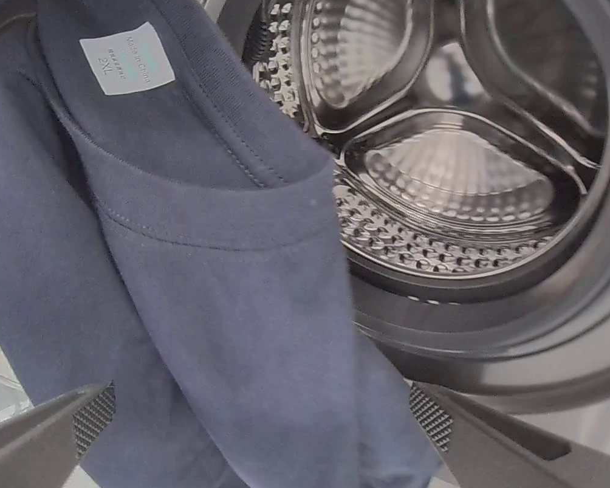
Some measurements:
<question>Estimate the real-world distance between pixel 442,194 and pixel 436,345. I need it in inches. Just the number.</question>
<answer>11.4</answer>
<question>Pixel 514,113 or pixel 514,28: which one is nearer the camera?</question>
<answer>pixel 514,28</answer>
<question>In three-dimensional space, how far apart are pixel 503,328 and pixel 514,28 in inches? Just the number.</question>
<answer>13.0</answer>
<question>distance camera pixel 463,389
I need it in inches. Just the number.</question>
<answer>9.9</answer>
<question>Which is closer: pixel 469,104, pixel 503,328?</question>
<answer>pixel 503,328</answer>
